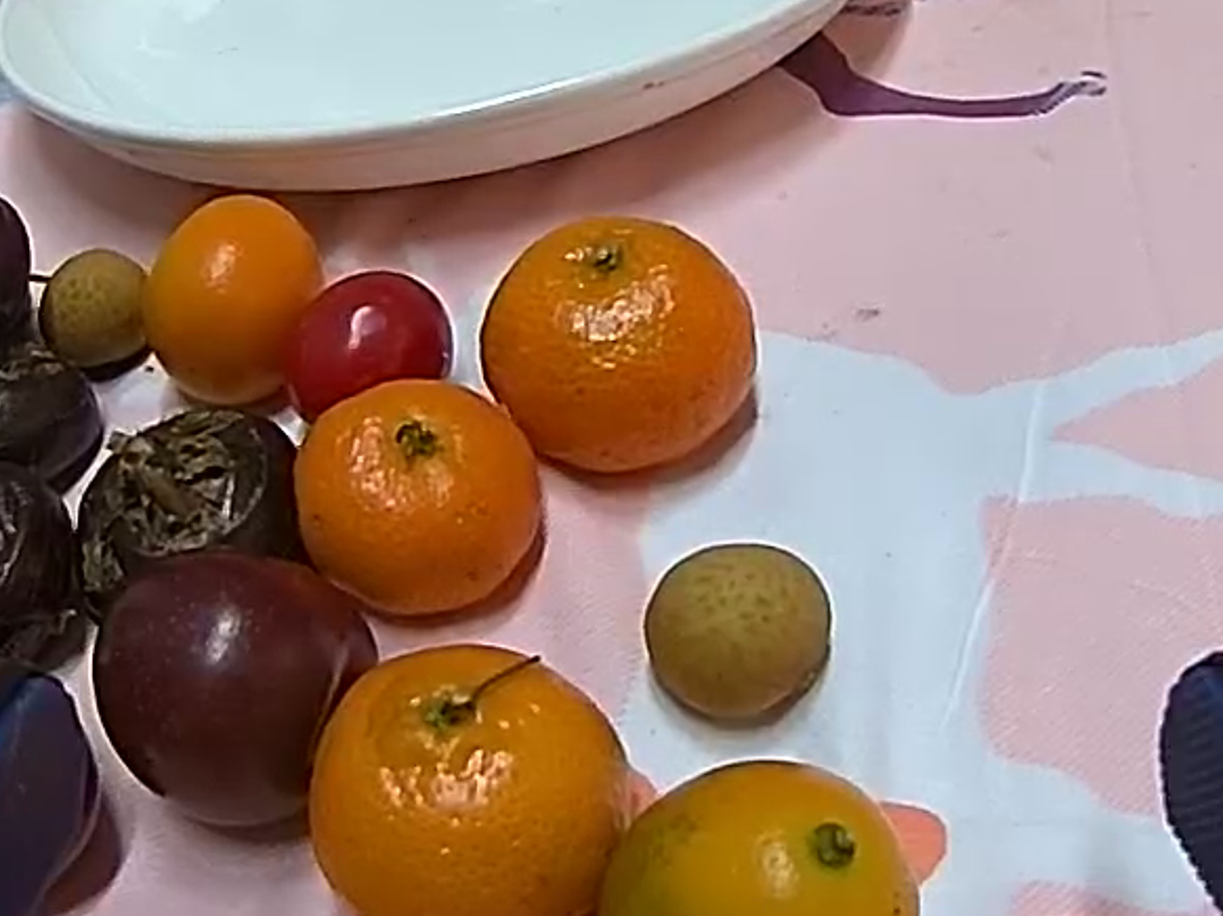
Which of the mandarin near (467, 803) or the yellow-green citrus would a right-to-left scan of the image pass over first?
the yellow-green citrus
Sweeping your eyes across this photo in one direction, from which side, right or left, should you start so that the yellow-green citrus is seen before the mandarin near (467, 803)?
right
